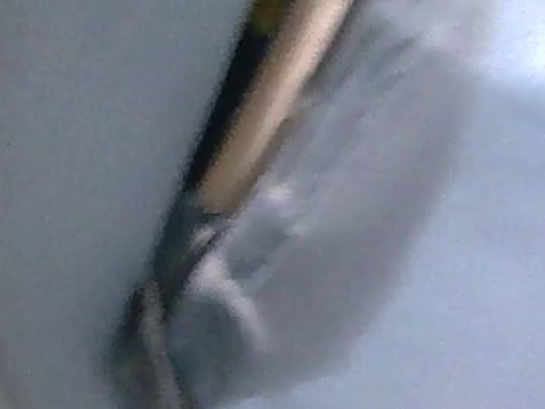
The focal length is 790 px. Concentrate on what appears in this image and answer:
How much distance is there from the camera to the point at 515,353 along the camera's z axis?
0.260 meters

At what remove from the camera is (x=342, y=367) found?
302 mm

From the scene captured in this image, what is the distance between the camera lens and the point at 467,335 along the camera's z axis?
27.2cm

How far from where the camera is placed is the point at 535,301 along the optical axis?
0.257m

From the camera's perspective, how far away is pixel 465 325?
0.894 ft

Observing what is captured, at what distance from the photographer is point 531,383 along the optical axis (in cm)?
25.5

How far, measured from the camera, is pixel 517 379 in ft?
0.847

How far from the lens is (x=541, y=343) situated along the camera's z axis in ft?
0.833
